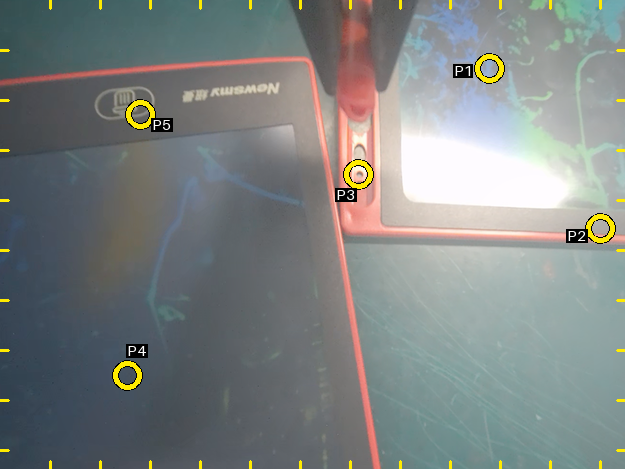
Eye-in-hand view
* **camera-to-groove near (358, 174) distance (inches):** 5.0
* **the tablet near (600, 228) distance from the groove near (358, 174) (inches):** 4.0
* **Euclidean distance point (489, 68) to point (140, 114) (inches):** 5.8
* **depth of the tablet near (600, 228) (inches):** 4.6
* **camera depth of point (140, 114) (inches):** 5.5
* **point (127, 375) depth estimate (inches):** 4.6
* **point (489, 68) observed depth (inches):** 5.4
